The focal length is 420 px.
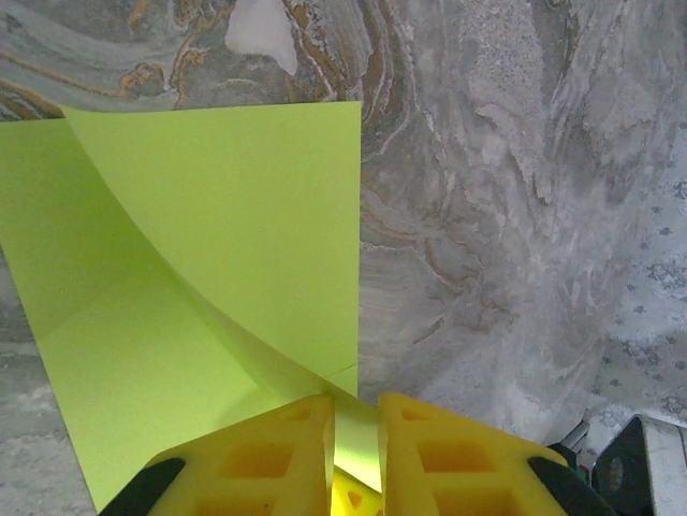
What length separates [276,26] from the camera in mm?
107

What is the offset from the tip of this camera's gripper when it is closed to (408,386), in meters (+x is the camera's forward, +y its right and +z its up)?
(0.113, 0.028, -0.027)

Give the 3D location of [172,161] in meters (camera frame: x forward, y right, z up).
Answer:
(0.096, -0.041, 0.022)

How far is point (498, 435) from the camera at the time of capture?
0.070 m

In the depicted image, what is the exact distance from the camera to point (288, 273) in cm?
12.9

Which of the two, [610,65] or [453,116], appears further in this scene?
[610,65]

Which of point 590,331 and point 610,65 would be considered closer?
point 610,65

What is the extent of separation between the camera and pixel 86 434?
10.0 centimetres

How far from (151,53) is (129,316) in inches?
2.32

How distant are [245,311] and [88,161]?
0.056 metres

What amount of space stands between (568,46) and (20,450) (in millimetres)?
286

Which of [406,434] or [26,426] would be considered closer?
[406,434]

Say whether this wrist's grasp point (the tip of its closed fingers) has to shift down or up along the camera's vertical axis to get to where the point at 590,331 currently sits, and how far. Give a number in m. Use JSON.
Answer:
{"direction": "down", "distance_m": 0.046}

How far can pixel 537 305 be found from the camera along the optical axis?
12.25 inches

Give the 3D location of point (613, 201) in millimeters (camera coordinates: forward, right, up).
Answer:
(387, 245, 53)

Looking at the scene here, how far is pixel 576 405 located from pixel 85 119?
0.595 m

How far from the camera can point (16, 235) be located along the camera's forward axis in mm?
79

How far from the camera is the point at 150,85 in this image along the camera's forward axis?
90 mm

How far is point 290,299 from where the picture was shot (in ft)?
0.437

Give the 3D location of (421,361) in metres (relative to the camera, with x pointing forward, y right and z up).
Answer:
(0.208, 0.036, -0.051)

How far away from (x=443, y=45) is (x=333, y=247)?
0.087 metres

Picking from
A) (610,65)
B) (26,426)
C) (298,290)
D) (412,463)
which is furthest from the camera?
(610,65)

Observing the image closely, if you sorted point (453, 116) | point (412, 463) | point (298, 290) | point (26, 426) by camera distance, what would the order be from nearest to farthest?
point (412, 463)
point (26, 426)
point (298, 290)
point (453, 116)

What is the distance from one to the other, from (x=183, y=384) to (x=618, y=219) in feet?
1.460

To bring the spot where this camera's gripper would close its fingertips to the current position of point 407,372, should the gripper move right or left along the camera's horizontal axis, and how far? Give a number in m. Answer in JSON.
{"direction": "right", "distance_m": 0.027}

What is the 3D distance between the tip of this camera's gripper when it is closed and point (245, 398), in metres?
0.052

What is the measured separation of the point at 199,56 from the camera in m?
0.095
